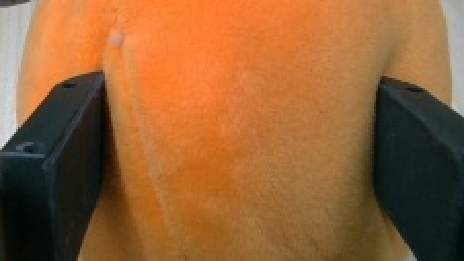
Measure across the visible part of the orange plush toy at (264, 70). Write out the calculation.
Actual span ≈ 9.8 cm
Edge pixels: (21, 70), (448, 70)
Apparent span = 448 − 21 = 427 px
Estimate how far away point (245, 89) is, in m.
0.077
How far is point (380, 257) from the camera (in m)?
0.085
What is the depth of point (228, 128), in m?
0.076
